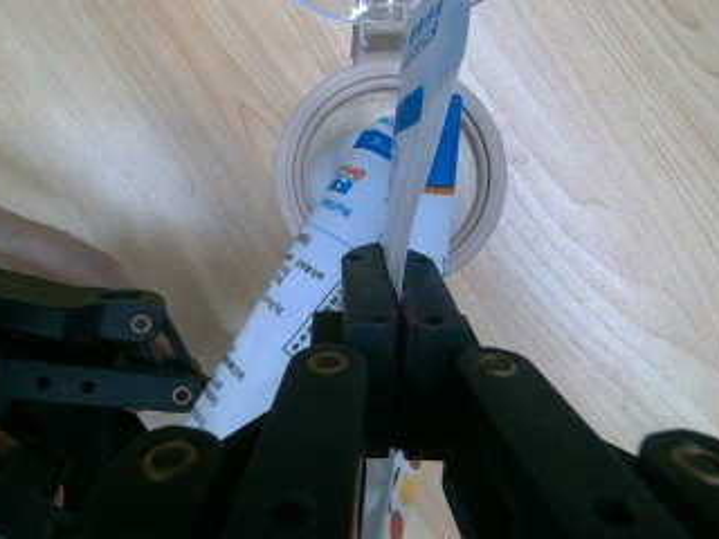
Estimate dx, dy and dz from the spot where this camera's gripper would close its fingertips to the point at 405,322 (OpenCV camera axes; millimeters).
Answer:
(3, 3, -28)

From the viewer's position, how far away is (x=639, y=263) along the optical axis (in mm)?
264

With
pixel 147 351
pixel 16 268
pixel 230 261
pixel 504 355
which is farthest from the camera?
pixel 230 261

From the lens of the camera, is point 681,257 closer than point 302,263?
No

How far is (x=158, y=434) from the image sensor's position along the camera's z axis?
2.30 inches

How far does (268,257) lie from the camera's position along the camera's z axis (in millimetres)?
255

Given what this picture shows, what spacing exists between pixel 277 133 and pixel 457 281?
0.402ft

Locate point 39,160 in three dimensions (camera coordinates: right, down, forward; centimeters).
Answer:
(-16.9, -5.7, 25.0)

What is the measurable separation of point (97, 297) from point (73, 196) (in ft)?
0.52

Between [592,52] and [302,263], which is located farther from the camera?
[592,52]

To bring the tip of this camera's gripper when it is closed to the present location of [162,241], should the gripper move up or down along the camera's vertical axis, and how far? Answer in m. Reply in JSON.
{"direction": "up", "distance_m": 0.021}

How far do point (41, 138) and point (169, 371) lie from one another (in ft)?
0.63

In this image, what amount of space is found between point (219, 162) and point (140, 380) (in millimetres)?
154

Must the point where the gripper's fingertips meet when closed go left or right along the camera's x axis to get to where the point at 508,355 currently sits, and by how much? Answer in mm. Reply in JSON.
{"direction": "right", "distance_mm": 18}

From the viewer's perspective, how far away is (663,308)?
265mm

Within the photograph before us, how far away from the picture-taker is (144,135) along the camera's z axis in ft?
0.83

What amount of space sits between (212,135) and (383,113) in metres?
0.12

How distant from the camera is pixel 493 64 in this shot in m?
0.26

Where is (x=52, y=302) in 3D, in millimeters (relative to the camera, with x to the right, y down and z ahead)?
(-75, 8, 116)

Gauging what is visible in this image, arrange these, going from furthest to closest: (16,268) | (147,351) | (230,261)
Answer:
(230,261) → (16,268) → (147,351)

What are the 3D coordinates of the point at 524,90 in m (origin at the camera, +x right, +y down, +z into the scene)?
(0.087, -0.094, 0.260)

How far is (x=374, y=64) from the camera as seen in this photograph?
16.4cm

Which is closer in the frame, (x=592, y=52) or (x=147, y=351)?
(x=147, y=351)

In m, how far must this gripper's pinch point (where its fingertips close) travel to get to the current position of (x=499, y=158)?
0.08

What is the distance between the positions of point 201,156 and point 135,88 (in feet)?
0.16

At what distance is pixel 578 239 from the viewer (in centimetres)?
26.2

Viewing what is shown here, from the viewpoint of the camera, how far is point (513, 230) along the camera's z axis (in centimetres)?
26.1
